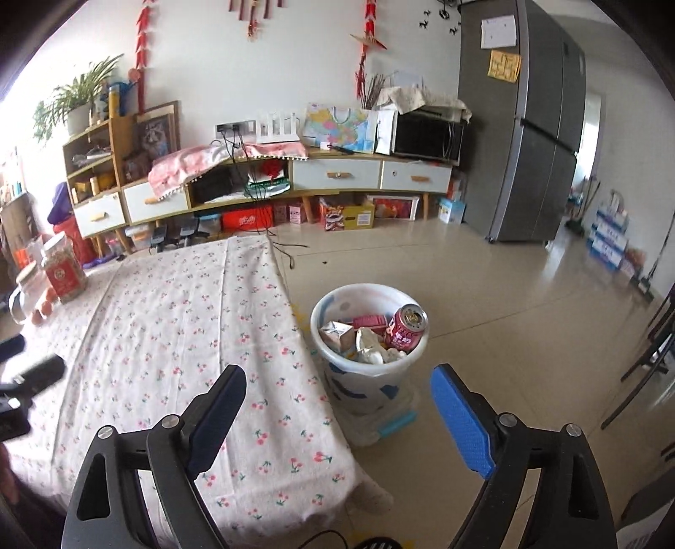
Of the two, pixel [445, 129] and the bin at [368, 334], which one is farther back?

Pixel [445, 129].

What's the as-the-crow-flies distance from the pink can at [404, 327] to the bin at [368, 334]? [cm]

6 cm.

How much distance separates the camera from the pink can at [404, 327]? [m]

0.37 m.

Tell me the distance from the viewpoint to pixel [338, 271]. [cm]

106 cm.

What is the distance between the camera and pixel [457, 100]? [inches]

39 in.

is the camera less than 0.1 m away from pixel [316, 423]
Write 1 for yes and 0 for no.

0

